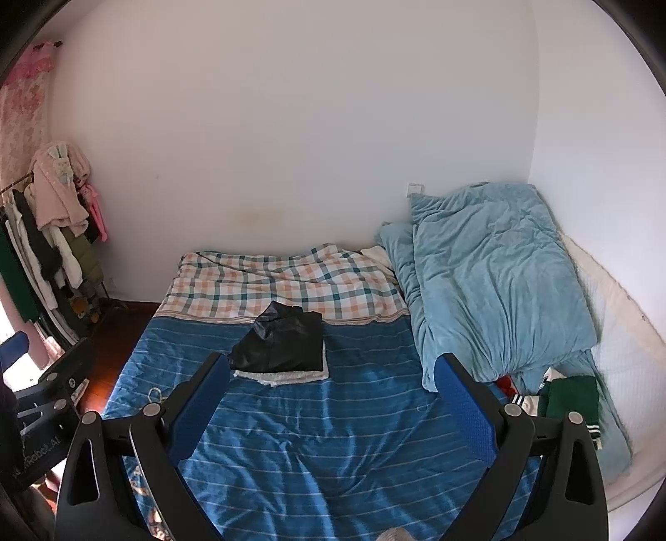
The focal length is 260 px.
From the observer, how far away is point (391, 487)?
0.552 metres

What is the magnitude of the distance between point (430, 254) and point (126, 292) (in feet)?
7.246

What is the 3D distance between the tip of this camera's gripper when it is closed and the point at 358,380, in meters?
0.792

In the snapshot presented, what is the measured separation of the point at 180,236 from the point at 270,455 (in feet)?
4.343

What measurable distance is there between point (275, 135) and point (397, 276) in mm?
938

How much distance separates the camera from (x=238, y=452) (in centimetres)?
60.4

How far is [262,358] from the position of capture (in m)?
0.792

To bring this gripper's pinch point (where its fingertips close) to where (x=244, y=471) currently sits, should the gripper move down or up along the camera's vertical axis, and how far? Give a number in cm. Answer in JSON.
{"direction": "down", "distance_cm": 50.3}

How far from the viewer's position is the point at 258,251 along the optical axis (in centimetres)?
146.2

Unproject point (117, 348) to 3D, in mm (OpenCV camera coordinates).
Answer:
(-1602, 482, 1349)

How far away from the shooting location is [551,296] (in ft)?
2.619

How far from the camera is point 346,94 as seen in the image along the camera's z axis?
3.197 feet

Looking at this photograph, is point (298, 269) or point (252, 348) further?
point (298, 269)

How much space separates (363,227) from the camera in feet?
4.662

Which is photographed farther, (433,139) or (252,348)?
(433,139)

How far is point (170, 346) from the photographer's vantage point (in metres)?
0.874

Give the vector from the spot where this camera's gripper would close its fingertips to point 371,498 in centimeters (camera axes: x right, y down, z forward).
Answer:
(10.5, 56.5, 39.7)

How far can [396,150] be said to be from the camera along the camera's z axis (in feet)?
3.811

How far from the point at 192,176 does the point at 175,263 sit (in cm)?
61.7

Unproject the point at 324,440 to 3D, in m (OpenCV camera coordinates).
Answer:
(-0.030, 0.475, 0.672)

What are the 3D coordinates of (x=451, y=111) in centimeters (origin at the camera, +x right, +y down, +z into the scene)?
(61.4, -89.4, 101.7)

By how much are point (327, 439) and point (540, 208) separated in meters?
1.547

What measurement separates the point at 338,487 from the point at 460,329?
672 millimetres

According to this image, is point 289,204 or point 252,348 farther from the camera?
point 289,204

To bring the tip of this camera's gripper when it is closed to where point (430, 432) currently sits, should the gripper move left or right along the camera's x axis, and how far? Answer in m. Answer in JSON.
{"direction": "right", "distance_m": 0.311}
